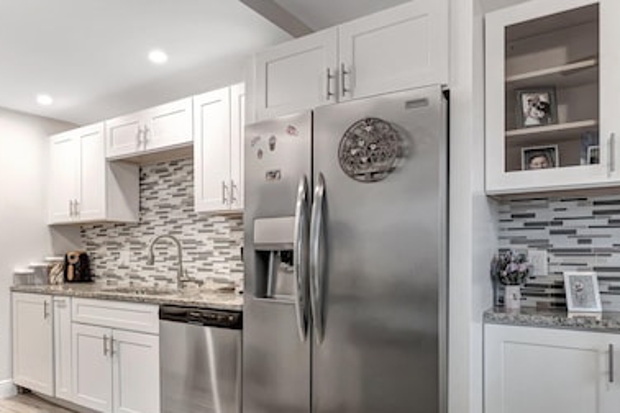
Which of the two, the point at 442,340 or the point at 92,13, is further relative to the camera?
the point at 92,13

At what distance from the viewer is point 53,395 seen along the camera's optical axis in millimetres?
3245

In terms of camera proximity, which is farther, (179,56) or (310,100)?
(179,56)

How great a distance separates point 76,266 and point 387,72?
3.27 metres

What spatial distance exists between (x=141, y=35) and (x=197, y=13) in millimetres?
443

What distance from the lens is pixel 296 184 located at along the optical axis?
2.21m

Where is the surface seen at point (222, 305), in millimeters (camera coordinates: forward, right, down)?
(2505, -498, 559)

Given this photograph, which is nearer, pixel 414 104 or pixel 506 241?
pixel 414 104

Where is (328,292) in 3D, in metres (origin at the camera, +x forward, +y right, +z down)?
(2.05, 0.07, 0.39)

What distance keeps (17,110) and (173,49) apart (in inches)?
77.4

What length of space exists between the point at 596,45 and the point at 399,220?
1088mm

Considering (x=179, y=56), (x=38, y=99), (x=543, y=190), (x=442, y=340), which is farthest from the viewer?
(x=38, y=99)

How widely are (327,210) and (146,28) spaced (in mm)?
1546

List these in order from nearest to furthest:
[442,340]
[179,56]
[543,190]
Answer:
[442,340] < [543,190] < [179,56]

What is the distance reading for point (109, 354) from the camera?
9.72 ft

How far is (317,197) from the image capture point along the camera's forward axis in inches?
82.0

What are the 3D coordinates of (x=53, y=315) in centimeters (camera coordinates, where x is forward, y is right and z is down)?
(333, -202, 85)

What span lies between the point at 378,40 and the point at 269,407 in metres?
1.77

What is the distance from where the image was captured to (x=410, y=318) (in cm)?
188

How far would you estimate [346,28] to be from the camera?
2254 mm

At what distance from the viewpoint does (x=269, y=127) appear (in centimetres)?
233

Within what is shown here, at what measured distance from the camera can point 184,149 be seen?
346cm

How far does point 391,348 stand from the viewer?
1.90 metres
